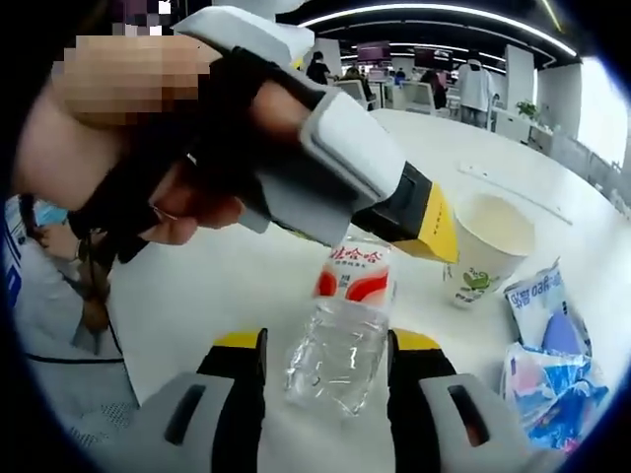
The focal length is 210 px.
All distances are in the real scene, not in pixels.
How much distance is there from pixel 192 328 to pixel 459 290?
0.24 m

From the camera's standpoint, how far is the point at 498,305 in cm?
13.6

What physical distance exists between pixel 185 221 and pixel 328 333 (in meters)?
0.09

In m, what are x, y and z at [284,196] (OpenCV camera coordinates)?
(-0.013, -0.014, 0.064)

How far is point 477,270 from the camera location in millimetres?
109

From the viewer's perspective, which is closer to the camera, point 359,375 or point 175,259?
point 359,375

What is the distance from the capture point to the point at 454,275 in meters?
0.13

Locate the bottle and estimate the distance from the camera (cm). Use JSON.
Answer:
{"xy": [340, 335], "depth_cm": 10.5}

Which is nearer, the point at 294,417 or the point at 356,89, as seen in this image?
the point at 294,417

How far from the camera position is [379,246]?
0.456ft

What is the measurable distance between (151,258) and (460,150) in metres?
0.69

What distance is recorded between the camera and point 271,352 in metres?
0.14

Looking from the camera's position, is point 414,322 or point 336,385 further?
point 414,322

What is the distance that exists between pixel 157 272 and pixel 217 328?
0.523 ft

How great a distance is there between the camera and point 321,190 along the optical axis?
0.06 metres

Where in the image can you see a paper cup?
(488, 241)

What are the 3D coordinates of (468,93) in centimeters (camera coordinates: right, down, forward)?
(163.6, -167.3, 147.6)

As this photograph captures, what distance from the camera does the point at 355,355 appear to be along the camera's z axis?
98 mm

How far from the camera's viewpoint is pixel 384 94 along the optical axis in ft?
9.03
